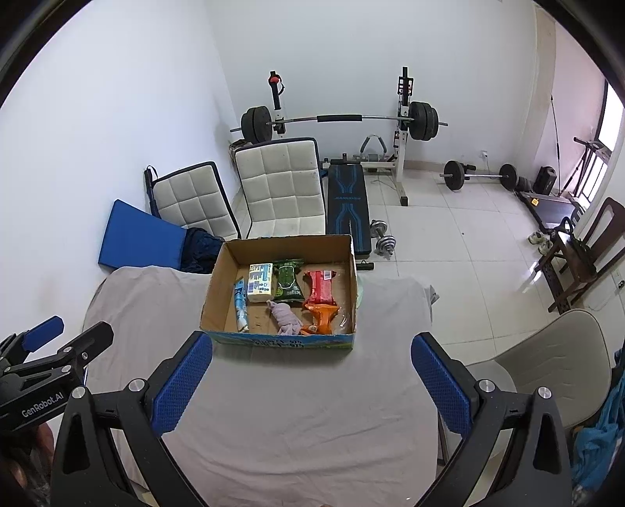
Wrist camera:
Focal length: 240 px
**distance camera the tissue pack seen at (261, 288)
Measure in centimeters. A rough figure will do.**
Approximately 55 centimeters.

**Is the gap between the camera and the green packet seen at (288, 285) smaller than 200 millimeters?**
no

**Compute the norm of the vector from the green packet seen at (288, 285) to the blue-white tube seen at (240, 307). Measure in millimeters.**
Around 130 millimeters, point to point.

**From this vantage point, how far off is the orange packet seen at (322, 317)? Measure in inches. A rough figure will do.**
The orange packet seen at (322, 317) sits about 19 inches away.

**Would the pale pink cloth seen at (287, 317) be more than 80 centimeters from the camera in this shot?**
no

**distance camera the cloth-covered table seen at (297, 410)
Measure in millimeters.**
425 millimeters from the camera.

